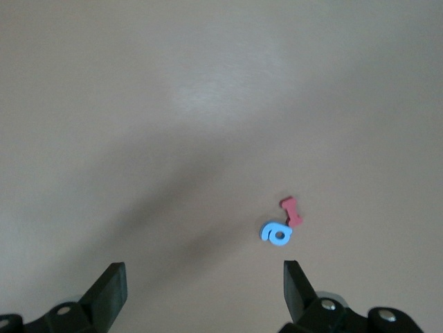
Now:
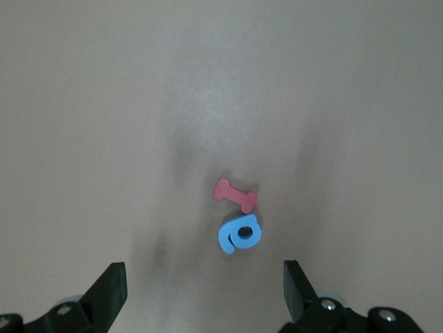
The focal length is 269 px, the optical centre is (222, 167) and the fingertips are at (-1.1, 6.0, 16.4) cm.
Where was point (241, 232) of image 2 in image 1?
[278, 233]
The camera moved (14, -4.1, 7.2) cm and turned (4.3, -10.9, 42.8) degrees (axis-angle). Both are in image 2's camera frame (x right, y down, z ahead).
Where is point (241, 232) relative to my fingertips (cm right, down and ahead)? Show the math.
Match in image 1: (278, 233)
Lens distortion: small
Without the rotation = (278, 233) rotated by (-4.3, 10.9, -42.8) degrees = (372, 178)
Disparity in x = 372 - 241 = 131 px
Pixels from centre = 372 - 222 = 150 px
Depth = (focal length * move right - pixels from centre * move ahead) / disparity = (269 * 14 - 150 * 7.2) / 131 = (3766 - 1080) / 131 = 2686 / 131 = 20.5 cm
Right of the camera = (x - centre x) * depth / focal length = (241 - 222) * 20.5 / 269 = 1.4 cm
Down from the camera = (y - centre y) * depth / focal length = (232 - 167) * 20.5 / 269 = 5.0 cm
Offset = (right, down, depth) - fingertips = (1.4, 5.0, 20.5) - (-1.1, 6.0, 16.4) = (2.5, -1.0, 4.1) cm
Between the fingers? no
